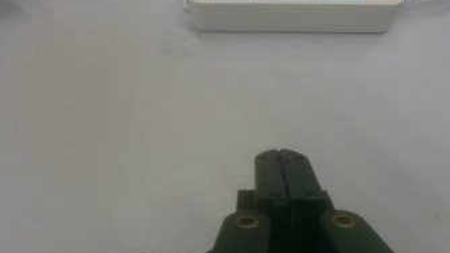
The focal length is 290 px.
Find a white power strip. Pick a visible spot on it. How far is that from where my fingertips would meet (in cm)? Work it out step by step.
Where the fingertips would meet: pixel (275, 170), depth: about 11.2 cm
White power strip: pixel (224, 11), depth: about 22.4 cm
Forward = object depth - fingertip depth = 22.4 - 11.2 = 11.2 cm
Right of the fingertips: about -3.1 cm
Down from the fingertips: about -11.5 cm
Straight-line distance = sqrt(forward^2 + right^2 + down^2) = sqrt(11.2^2 + (-3.1)^2 + (-11.5)^2) = 16.3 cm
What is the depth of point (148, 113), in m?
0.208
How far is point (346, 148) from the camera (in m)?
0.199
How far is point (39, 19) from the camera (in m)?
0.245
